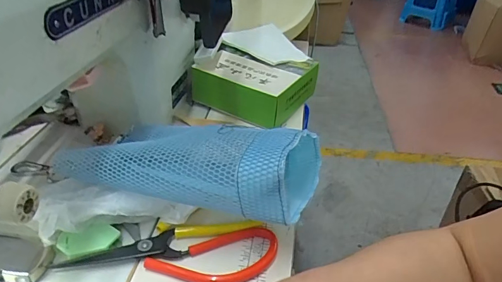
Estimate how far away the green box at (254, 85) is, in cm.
50.7
